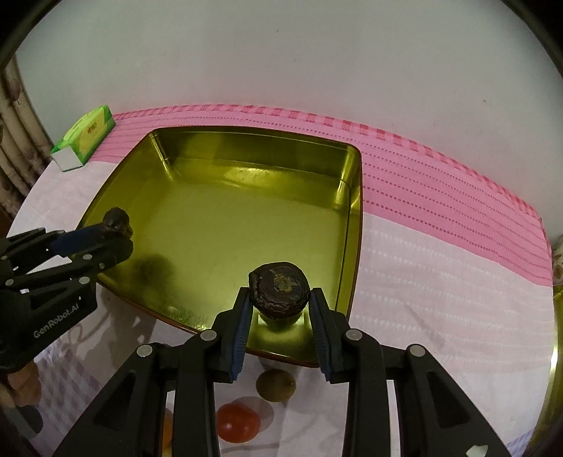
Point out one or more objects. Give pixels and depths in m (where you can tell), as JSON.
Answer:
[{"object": "square golden tin tray", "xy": [246, 148], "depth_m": 0.210}, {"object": "green tissue box", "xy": [84, 137]}, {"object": "olive-brown fruit", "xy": [276, 385], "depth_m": 0.112}, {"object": "red fruit", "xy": [238, 422], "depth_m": 0.095}]

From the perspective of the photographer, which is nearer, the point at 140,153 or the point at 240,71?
the point at 140,153

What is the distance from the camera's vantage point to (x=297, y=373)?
132 mm

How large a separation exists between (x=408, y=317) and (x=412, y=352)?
0.107 meters

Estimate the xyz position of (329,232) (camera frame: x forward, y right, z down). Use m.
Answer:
(0.188, 0.043, -0.006)

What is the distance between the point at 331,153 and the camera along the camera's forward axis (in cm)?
18.7

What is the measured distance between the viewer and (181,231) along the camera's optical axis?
19.1 cm

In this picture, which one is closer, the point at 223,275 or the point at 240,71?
the point at 223,275

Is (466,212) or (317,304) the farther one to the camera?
(466,212)

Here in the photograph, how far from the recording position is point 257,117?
277 mm

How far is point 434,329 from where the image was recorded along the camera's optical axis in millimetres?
141

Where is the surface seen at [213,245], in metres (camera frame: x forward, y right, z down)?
(0.183, -0.059, 0.006)

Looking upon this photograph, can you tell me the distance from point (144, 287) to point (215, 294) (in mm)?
69

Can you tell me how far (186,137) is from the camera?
0.682 feet

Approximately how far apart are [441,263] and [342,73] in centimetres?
25.8

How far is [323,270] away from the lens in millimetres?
171

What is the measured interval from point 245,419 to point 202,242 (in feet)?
0.482

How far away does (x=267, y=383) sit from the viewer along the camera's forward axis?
0.372 ft
